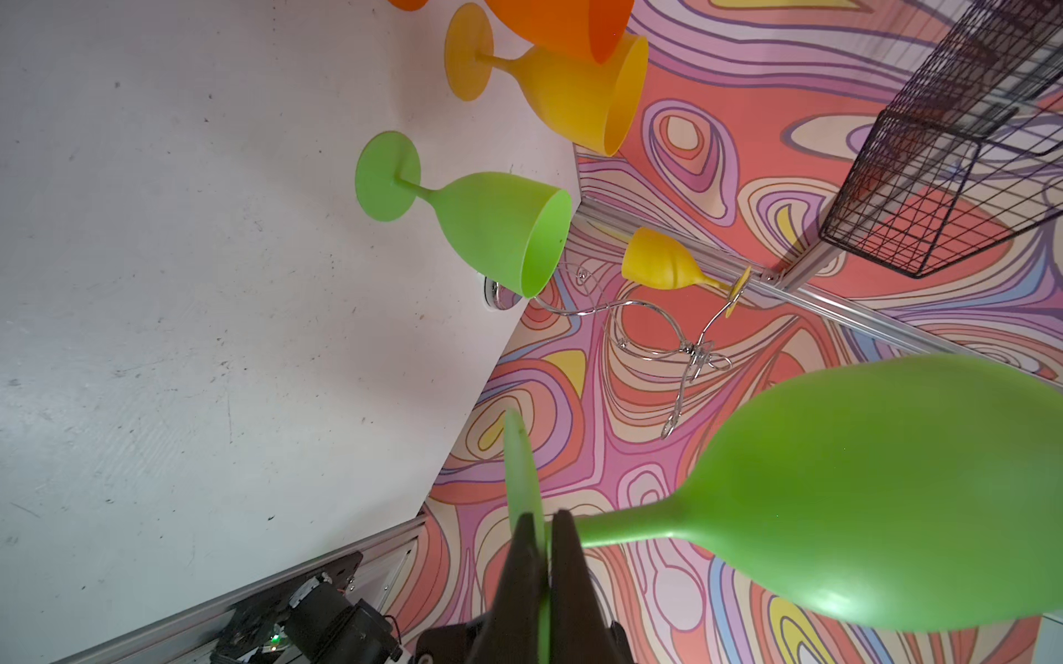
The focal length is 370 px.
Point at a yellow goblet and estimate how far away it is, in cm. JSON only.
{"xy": [581, 95], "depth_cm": 29.5}
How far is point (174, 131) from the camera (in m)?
0.203
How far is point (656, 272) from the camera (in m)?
0.559
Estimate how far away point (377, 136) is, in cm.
31.4
